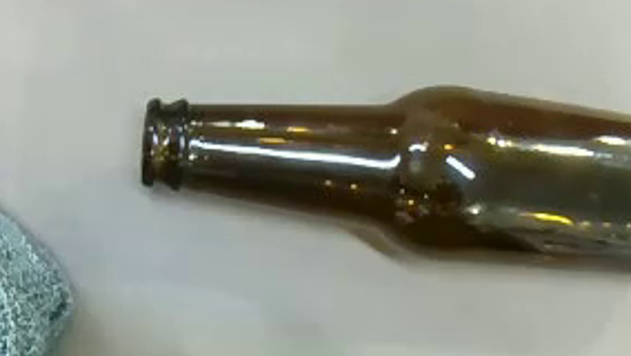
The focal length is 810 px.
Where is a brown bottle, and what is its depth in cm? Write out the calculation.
Position in the image: (449, 167)
Edge pixels: (430, 252), (445, 88)
Apparent size = sqrt((445 - 430)^2 + (252 - 88)^2) = 165 px
Actual size: about 5.0 cm
Distance from the camera = focal length * actual size / apparent size = 810 * 5.0 / 165 = 24.5 cm
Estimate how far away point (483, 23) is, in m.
0.284
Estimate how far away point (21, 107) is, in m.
0.255
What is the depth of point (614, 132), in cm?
23.3
